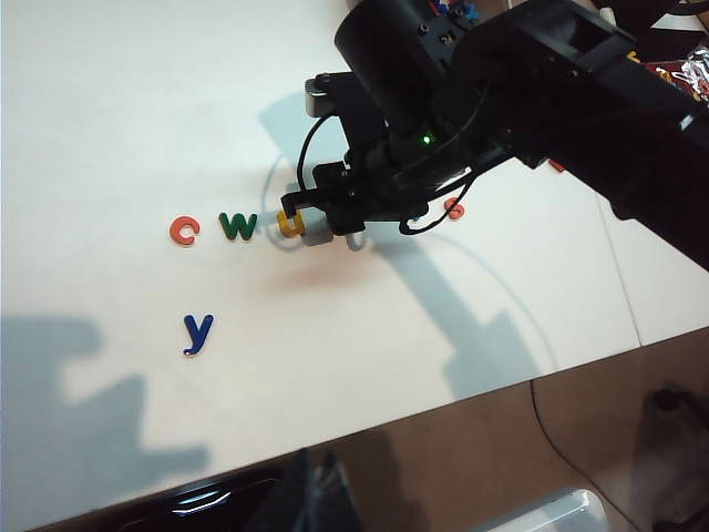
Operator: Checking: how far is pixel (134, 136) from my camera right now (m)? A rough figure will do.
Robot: 0.43 meters
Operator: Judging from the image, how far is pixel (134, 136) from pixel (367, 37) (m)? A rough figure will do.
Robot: 0.24 meters
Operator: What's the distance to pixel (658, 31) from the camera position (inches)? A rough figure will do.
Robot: 31 inches
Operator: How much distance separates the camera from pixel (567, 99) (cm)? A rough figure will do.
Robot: 23 centimeters
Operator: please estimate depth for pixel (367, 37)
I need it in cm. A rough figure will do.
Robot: 29 centimeters
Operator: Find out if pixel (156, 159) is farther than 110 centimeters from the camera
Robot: nope
